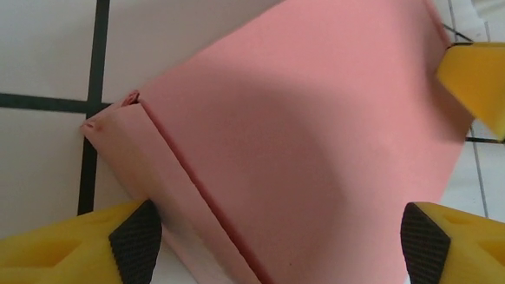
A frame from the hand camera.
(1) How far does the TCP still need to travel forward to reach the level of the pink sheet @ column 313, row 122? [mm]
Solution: 20
